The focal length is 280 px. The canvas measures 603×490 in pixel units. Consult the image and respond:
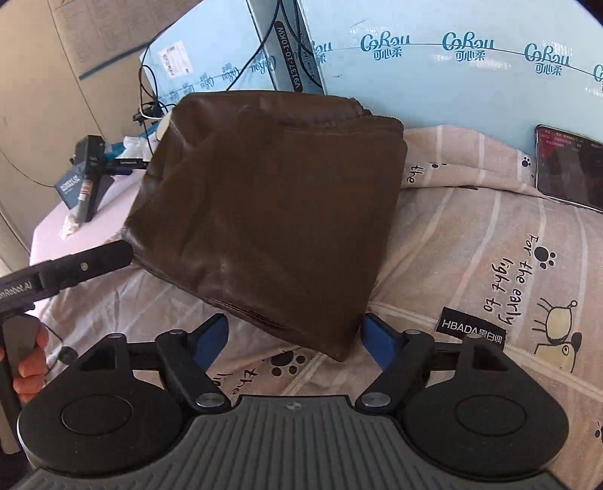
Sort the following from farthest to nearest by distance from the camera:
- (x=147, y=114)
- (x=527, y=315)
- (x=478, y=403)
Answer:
(x=147, y=114)
(x=527, y=315)
(x=478, y=403)

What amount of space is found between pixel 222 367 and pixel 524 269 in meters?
0.23

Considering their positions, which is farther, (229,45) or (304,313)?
(229,45)

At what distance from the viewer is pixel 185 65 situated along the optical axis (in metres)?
0.44

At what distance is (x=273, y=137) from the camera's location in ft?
0.75

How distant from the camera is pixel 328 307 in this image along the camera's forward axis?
15.6 cm

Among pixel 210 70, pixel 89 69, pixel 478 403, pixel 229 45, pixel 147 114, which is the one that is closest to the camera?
pixel 478 403

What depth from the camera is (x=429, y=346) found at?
3.13 inches

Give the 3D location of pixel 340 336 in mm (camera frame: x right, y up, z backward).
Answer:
(26, -48, -152)

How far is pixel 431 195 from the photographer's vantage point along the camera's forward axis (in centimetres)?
22.6

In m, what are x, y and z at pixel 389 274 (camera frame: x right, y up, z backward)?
(0.067, -0.016, -0.187)

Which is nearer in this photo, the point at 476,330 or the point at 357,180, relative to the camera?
the point at 476,330

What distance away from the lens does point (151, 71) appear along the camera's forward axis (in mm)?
509

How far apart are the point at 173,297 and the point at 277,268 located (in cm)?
12.3

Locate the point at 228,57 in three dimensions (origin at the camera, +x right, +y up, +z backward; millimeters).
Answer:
(-103, 304, -356)

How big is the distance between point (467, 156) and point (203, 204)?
0.867 feet

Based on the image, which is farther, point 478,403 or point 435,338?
point 435,338

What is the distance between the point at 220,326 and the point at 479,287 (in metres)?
0.16

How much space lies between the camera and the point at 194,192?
0.20 meters

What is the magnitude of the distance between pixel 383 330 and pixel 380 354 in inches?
0.40

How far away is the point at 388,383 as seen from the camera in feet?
0.20

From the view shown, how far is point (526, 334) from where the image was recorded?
0.424 feet
